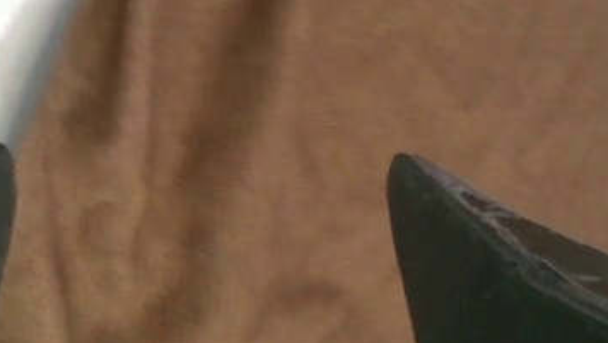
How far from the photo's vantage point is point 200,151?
280 mm

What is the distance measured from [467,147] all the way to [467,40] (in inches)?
2.29

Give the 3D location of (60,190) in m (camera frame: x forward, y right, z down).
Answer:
(0.250, -0.085, 0.007)

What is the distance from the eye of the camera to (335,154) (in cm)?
32.9

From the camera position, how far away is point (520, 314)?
0.307 feet

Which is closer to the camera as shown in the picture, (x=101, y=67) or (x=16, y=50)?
(x=16, y=50)

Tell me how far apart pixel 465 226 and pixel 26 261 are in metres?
0.186

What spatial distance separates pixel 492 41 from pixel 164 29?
183 mm

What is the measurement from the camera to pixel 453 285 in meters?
0.116

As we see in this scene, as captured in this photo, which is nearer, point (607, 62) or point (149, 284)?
point (149, 284)

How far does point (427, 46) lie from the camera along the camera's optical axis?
34.1cm

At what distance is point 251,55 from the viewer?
27.9 centimetres

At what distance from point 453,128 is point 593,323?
11.90 inches

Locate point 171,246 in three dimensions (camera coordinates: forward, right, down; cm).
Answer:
(28.9, -5.3, 2.9)

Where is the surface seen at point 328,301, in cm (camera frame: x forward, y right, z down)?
(36.1, 1.0, 6.0)

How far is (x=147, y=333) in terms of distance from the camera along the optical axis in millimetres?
298

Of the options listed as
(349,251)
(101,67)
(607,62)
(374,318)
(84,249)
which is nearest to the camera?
(101,67)

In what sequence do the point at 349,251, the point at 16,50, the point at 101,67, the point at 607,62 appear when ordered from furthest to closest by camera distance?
the point at 607,62 > the point at 349,251 > the point at 101,67 > the point at 16,50

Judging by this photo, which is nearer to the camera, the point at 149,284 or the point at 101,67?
the point at 101,67

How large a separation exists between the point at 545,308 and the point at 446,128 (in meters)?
0.290

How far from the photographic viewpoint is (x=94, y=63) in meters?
0.239

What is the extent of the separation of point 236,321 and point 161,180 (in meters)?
0.084

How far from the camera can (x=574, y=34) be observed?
1.347 ft
